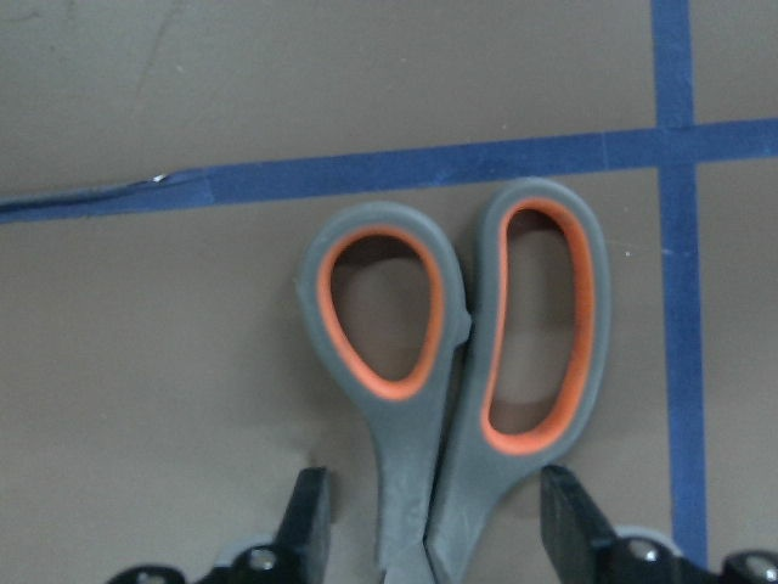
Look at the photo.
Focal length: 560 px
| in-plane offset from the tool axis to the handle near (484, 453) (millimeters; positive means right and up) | +12, +20 |
